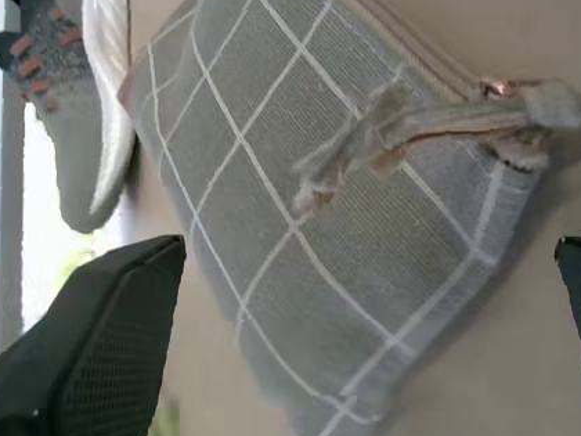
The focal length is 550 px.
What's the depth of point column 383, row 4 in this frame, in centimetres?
Roughly 12.8 centimetres

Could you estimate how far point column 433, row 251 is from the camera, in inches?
Roughly 4.0 inches

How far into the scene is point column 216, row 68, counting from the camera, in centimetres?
Roughly 18.5 centimetres

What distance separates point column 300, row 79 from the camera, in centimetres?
Roughly 14.0 centimetres

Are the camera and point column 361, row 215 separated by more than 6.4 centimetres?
Yep

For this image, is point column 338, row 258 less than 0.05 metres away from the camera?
Nope

